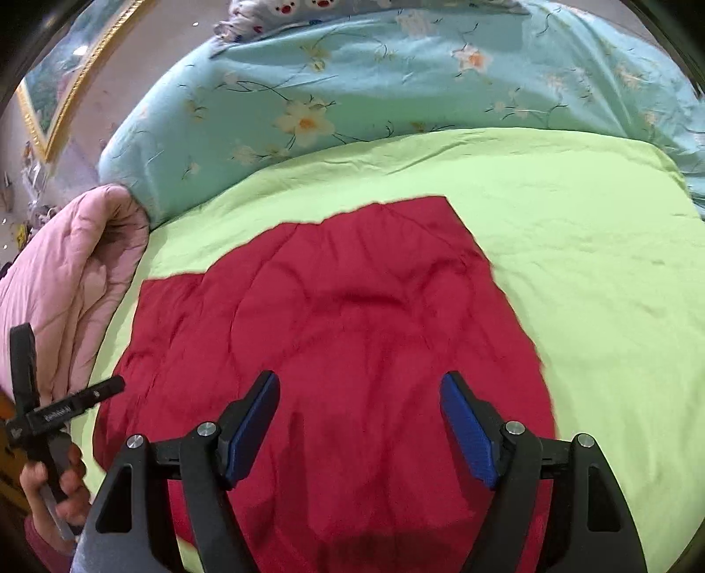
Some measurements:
Prompt: Kindly provide the distance between pixel x=303, y=275 and pixel x=290, y=213. (in centimetres)
Response: 28

Prompt: Along the optical axis, what's the offset from pixel x=440, y=304 to pixel x=303, y=275, in centimetres?
Response: 4

Prompt: I'd like to know which is nearer the camera: pixel x=333, y=275 or pixel x=412, y=398.
Response: pixel x=412, y=398

Prompt: I want to know how far pixel x=391, y=204 is from pixel x=440, y=304. (in centimetres)
Response: 11

